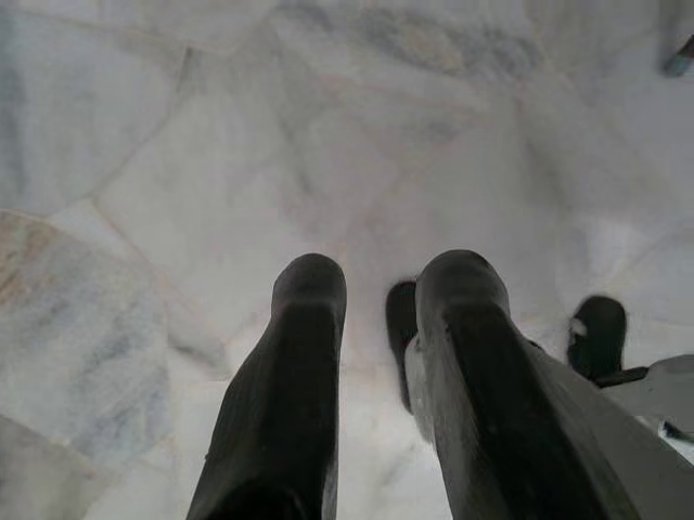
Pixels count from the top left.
### Where along the depth axis is point column 12, row 190, counting from the camera?
65.3 cm

### What distance separates point column 671, row 267 from point column 12, row 190?
96.4 cm

### depth of point column 284, row 82
62.4 cm

### how far away is point column 671, row 267 from the camera in this shot
60.2 cm

### Camera distance of point column 431, row 237?
61.9 cm

